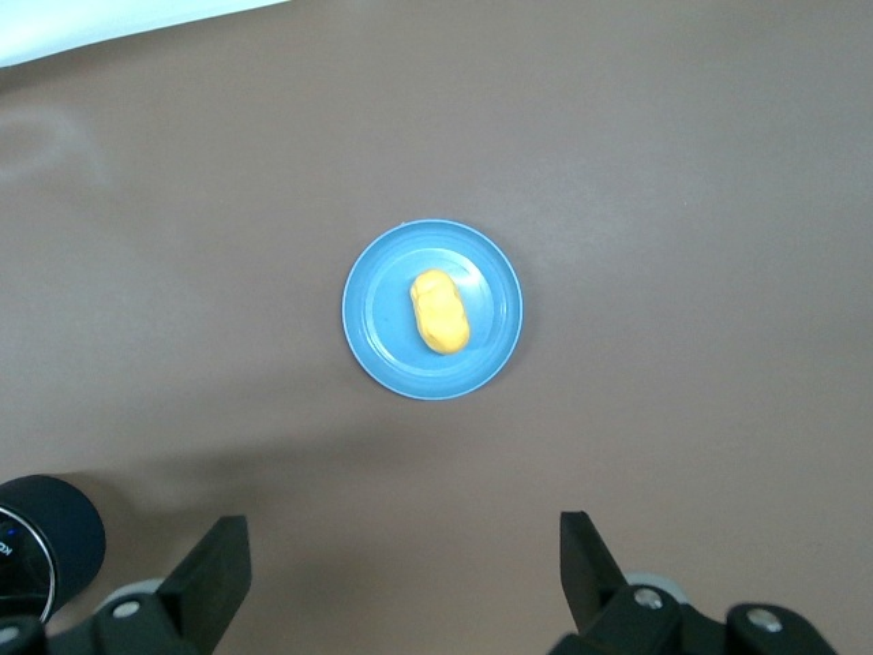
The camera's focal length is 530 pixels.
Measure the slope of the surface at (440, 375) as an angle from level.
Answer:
About 16 deg
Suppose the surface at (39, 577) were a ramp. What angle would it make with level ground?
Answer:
About 10 deg
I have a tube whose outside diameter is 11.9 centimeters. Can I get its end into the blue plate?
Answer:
Yep
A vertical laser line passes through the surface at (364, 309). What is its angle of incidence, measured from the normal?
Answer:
About 20 deg
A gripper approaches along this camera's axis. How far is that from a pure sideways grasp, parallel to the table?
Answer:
About 85 deg
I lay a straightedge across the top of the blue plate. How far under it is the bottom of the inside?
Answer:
About 1.3 centimeters
